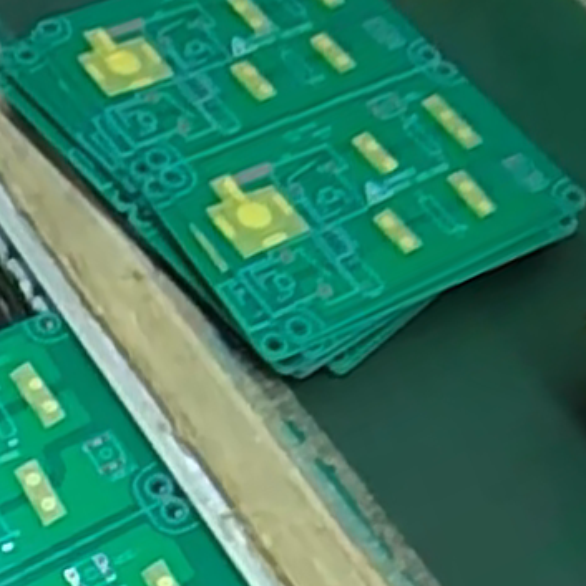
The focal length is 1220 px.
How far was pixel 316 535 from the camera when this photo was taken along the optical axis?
37.5cm

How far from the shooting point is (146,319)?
1.371 feet

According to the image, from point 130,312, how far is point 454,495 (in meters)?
0.125

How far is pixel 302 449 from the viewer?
39.2 centimetres

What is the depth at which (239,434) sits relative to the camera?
0.393m

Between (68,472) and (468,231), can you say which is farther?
(468,231)

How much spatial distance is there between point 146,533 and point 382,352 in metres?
0.104

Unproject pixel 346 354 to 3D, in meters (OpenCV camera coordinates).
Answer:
(0.018, 0.021, 0.413)

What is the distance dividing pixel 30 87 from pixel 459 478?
0.210m

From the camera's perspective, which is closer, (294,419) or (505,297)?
(294,419)

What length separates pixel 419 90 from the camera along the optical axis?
0.477 metres

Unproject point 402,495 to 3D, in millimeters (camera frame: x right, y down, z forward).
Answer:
(36, 67, 401)

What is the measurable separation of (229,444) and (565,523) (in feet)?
0.372

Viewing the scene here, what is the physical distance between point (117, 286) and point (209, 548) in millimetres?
101

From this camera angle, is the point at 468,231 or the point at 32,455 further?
the point at 468,231

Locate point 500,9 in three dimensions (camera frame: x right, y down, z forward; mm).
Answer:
(88, -120, 548)

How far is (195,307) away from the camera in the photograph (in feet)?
1.380

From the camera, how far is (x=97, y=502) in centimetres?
38.4

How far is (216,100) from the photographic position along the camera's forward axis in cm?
45.6

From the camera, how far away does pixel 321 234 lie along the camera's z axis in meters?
0.421

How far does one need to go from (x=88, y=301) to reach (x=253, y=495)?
93mm
